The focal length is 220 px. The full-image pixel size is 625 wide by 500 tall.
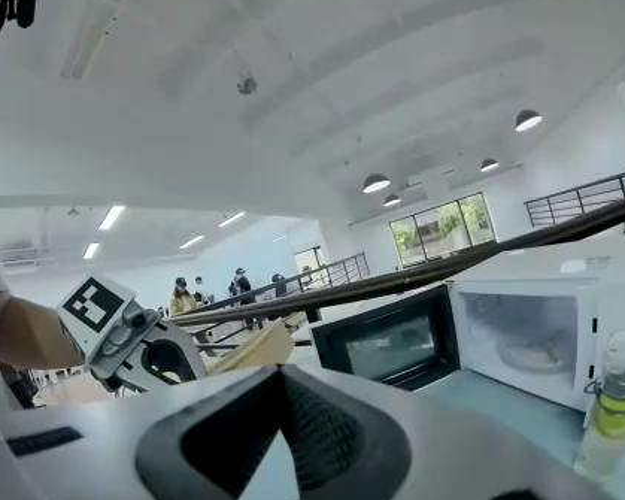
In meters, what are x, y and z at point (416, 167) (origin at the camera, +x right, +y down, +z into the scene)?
(2.759, -2.123, 5.534)

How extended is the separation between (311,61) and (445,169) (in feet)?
15.48

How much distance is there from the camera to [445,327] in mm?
507

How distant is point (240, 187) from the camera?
3.05 metres

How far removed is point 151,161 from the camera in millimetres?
1913

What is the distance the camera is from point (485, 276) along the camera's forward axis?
42.0 cm

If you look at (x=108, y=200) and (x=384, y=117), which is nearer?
(x=108, y=200)

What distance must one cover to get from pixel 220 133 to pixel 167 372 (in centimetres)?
330.1

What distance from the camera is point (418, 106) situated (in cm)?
369.7

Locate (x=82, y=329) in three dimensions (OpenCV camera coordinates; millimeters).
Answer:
(-228, 81, 152)

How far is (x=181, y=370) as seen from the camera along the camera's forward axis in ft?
0.76

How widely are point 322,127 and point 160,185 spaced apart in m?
2.88

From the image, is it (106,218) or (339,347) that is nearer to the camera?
(339,347)

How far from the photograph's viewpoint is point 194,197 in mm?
2369

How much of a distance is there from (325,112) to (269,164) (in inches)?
50.76

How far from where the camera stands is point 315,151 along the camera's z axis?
4251mm

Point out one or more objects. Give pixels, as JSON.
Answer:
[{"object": "microwave", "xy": [554, 326]}]

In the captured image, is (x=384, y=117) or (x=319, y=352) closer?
(x=319, y=352)
